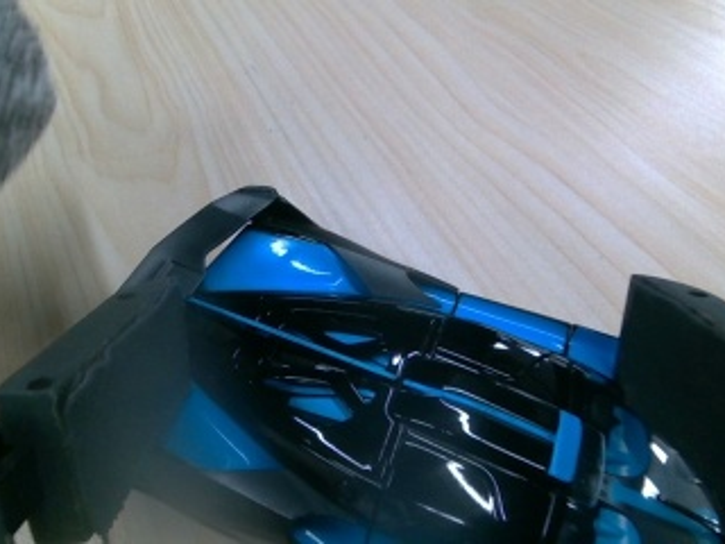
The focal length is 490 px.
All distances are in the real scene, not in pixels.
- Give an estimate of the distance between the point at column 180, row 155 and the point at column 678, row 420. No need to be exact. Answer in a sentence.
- I get 156mm.
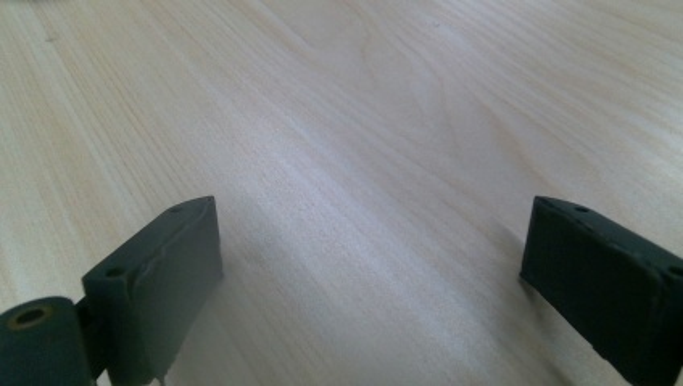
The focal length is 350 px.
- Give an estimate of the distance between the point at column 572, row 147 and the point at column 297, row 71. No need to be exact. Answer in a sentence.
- I get 103mm.
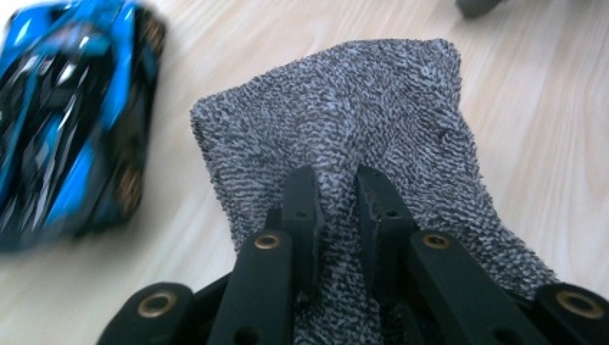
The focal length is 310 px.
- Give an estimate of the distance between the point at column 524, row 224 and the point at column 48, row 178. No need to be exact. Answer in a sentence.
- I get 199mm.
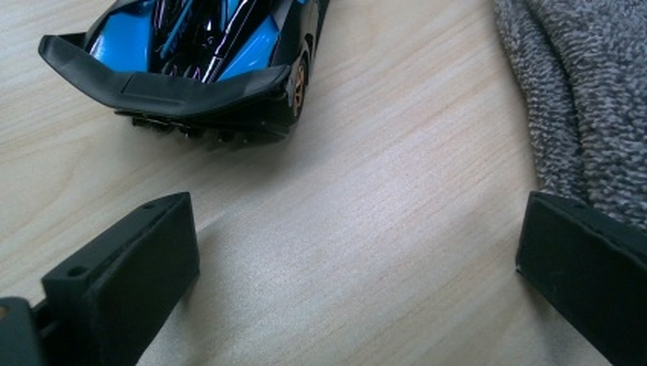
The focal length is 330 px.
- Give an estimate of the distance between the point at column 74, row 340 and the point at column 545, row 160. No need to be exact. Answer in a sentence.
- I get 135mm.
